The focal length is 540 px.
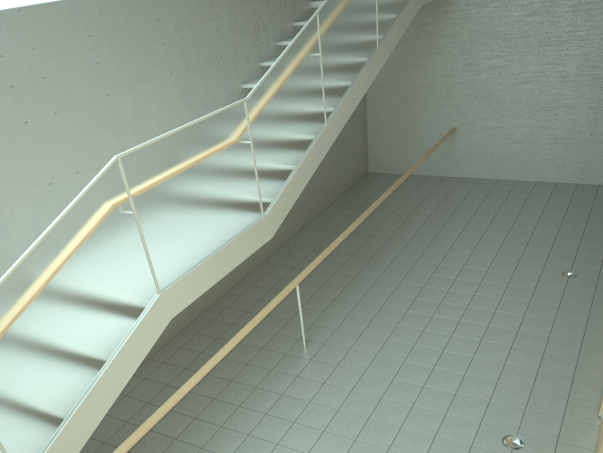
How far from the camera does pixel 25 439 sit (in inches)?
123

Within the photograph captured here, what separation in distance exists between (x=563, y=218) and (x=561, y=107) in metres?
1.97

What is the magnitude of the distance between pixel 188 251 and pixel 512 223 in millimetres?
5826

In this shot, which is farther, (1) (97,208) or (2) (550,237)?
(2) (550,237)

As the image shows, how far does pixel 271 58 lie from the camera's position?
8.07 metres

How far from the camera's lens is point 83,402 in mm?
3486

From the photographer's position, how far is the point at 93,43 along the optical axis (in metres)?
5.52

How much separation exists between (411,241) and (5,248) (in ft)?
18.2

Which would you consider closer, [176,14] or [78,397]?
[78,397]

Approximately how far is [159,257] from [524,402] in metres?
3.53

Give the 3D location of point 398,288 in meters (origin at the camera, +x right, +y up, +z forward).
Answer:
(1.26, -0.80, 7.10)

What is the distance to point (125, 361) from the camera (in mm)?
3812

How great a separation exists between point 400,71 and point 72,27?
6.46 meters

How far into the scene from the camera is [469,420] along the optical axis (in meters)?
4.71

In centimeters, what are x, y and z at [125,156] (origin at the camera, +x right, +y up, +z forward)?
(-116, 44, 382)

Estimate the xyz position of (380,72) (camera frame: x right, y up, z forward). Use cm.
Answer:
(139, 259, 1072)

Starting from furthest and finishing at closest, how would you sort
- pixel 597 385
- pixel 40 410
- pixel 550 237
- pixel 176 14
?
pixel 550 237 > pixel 176 14 > pixel 597 385 > pixel 40 410

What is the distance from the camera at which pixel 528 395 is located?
4.94 meters

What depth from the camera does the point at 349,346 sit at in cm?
601

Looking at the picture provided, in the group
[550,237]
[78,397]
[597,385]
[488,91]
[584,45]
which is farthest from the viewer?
[488,91]

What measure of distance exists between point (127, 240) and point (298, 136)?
2472 millimetres

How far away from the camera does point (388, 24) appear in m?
7.49
